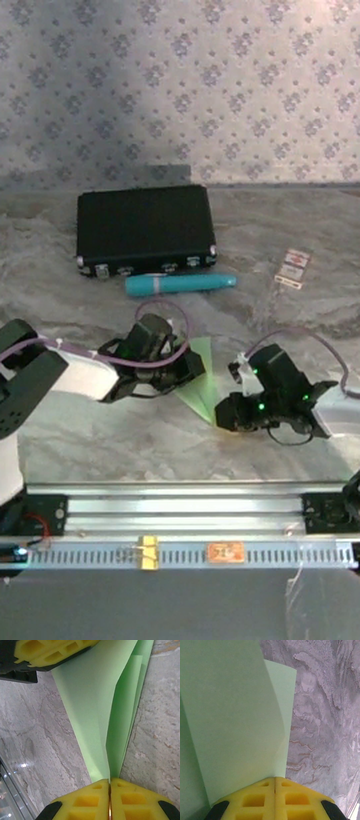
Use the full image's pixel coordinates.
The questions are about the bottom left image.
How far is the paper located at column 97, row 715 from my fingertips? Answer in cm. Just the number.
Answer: 4.6
